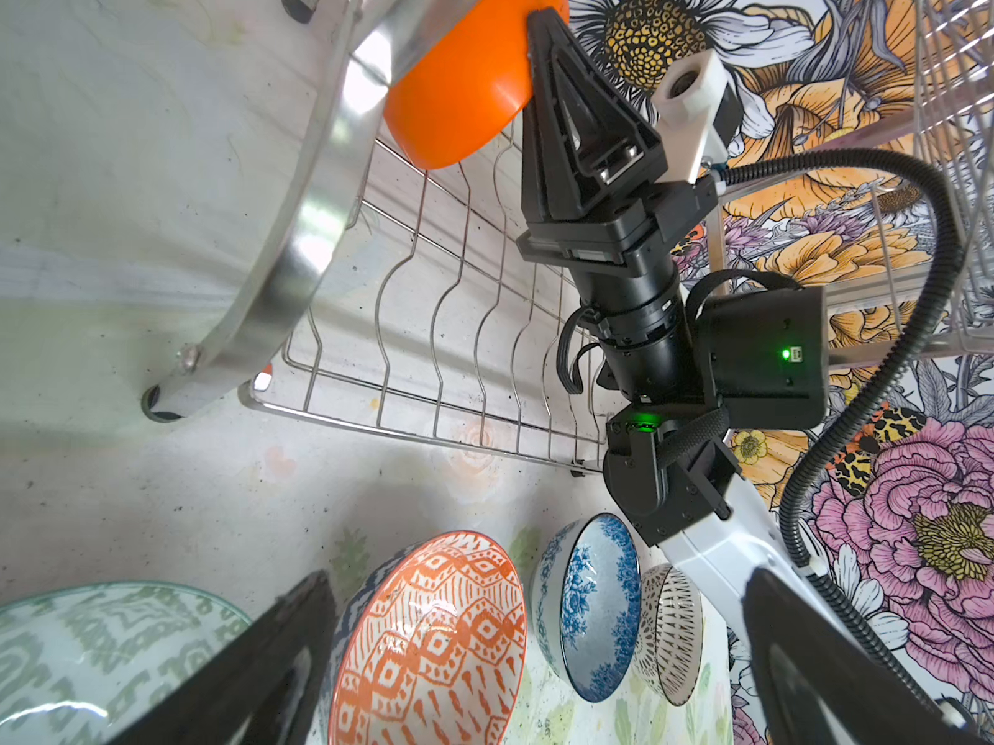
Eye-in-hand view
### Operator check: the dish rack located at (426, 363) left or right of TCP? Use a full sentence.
In this image, the dish rack located at (426, 363) sits on the gripper's left.

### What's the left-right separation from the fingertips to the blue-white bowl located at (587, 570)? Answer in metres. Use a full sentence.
To be in line with the blue-white bowl located at (587, 570), the fingertips should slide 0.044 metres to the right.

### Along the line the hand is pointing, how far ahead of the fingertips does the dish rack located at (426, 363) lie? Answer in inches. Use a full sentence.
Counting only the direction the gripper points, the dish rack located at (426, 363) is ahead of the jaw tips by 7.7 inches.

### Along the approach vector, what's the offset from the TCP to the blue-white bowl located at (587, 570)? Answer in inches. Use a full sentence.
The remaining forward travel before the fingers are even with the blue-white bowl located at (587, 570) is 7.6 inches.

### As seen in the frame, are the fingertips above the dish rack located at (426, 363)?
No.

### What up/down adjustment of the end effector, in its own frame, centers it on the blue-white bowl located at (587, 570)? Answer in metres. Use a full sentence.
For the arm to point straight at the blue-white bowl located at (587, 570), its up/down shift in the gripper's own frame is 0.237 metres down.

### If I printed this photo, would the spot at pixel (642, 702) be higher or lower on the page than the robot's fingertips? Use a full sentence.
The spot at pixel (642, 702) is lower in the photo.

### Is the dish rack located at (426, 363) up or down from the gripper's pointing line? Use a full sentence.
For pointing at the dish rack located at (426, 363), the required vertical shift in gripper coordinates is down.

